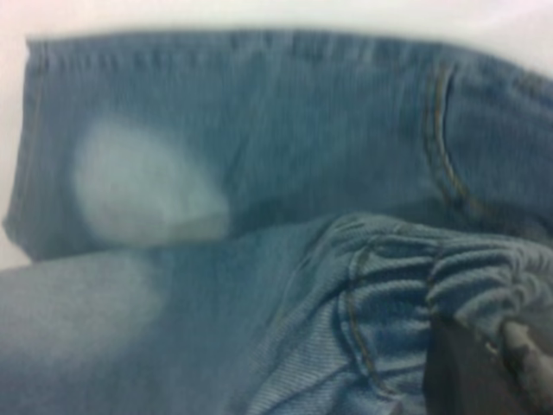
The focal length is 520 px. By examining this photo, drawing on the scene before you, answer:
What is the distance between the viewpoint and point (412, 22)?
0.907ft

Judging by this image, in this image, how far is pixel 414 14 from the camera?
0.28 m

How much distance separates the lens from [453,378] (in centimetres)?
9.7

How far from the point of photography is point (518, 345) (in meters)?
0.12

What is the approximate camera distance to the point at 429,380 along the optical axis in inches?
4.84

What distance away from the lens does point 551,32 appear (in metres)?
0.24
